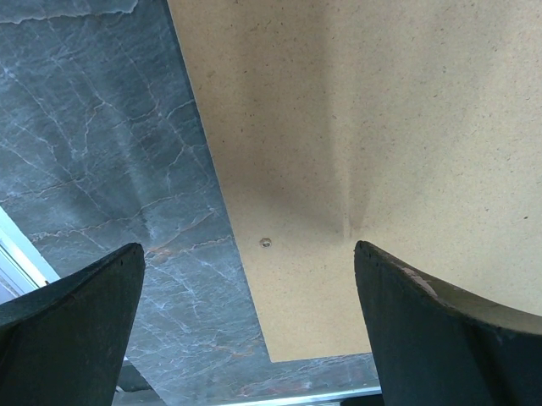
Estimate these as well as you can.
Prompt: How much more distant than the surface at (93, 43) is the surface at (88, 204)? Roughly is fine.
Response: 4 cm

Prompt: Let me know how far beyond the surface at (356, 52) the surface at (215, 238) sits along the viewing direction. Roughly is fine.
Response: 5 cm

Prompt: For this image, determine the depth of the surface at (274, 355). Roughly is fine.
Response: 22 cm

